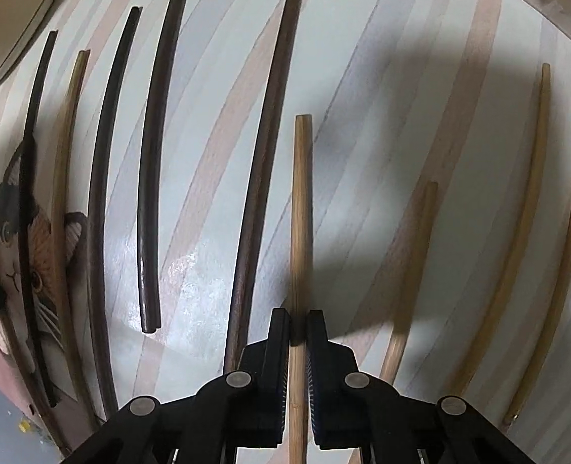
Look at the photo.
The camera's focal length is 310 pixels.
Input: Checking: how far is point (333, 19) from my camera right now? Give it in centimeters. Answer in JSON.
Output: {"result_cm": 13}
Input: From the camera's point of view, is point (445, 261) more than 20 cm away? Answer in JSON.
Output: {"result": false}
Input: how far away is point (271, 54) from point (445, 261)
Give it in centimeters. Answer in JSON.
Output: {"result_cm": 13}
